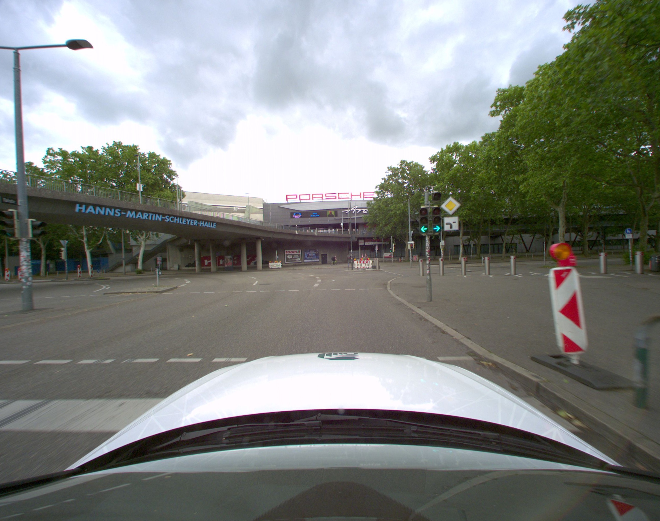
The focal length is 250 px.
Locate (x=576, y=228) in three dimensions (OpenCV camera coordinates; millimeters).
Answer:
(53586, -6794, 54826)

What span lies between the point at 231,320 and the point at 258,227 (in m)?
32.1

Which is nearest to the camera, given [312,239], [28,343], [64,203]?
[28,343]

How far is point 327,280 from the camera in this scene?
17066 millimetres

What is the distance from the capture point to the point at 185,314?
7.22 meters

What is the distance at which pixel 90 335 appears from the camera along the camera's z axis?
5.28 meters

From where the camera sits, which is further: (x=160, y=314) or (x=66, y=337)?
(x=160, y=314)

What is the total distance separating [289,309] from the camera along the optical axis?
24.9ft

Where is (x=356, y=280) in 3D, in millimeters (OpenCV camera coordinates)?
(1548, 1462, 17197)

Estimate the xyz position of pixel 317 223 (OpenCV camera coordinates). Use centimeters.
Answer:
(-433, -905, 6402)

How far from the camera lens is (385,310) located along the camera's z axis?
7.19 m

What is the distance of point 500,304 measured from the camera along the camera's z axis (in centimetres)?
710

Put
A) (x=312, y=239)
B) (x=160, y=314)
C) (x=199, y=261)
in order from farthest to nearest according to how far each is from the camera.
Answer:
(x=312, y=239), (x=199, y=261), (x=160, y=314)

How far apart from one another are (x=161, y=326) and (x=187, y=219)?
23489 mm

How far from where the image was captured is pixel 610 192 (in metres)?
36.8

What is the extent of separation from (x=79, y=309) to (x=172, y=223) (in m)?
19.3

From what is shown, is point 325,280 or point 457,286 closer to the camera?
point 457,286

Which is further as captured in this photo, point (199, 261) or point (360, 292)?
point (199, 261)

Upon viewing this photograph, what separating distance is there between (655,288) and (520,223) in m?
55.7

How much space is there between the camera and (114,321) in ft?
21.4

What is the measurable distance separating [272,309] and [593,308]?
848 cm

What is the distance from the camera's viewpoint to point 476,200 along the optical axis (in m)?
36.0

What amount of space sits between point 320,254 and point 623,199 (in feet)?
168
